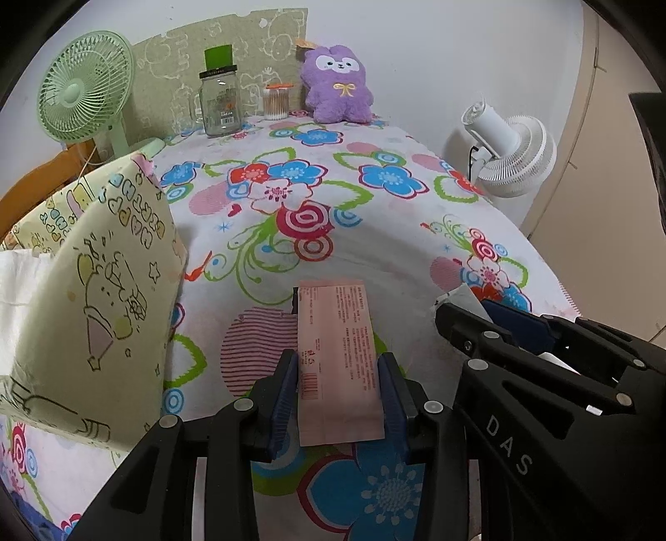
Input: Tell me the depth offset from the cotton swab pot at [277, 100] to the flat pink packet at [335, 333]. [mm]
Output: -279
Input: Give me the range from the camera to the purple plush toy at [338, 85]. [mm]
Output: 372
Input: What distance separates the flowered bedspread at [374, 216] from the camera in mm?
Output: 221
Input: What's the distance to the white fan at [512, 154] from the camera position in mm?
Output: 485
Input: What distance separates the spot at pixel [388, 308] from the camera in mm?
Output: 161
